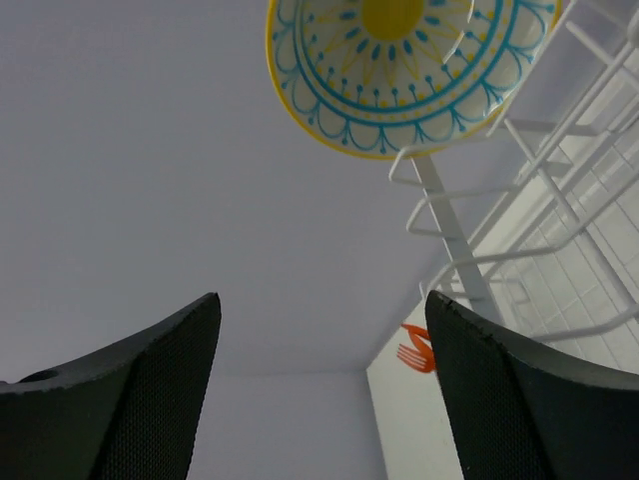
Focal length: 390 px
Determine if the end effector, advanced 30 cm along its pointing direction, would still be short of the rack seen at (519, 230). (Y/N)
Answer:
N.
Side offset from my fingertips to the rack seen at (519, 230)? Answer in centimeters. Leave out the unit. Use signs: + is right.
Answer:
24.2
